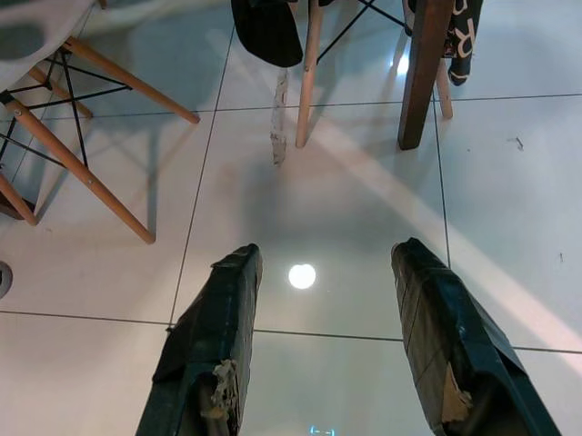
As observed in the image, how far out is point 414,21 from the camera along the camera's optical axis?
0.561 m

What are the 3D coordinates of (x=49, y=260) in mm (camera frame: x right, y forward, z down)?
(-563, 854, 109)

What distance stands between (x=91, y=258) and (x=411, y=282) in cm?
90.0

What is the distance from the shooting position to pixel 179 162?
0.905m

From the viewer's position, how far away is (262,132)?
0.902 meters

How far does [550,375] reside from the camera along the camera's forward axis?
605mm

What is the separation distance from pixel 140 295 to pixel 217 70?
2.042 feet

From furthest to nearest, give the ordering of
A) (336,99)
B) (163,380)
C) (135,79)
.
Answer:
(336,99)
(135,79)
(163,380)

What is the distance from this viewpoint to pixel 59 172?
0.955 m

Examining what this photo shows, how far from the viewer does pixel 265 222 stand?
0.809 metres

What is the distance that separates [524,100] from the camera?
0.817m

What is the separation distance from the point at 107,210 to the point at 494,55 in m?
0.994

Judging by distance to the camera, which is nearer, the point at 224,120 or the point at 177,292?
the point at 177,292

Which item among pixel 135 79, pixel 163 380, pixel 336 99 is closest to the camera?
pixel 163 380

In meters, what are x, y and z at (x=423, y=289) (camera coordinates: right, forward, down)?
(0.027, 0.076, 0.016)

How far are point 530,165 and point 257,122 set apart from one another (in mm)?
611

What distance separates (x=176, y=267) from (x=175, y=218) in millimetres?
117

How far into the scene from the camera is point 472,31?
553 millimetres

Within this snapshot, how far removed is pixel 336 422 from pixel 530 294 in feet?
1.342

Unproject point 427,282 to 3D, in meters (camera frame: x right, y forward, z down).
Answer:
(0.028, 0.076, 0.014)

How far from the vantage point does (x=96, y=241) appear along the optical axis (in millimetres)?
854

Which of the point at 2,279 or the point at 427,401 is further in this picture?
the point at 2,279

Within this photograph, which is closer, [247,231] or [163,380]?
[163,380]
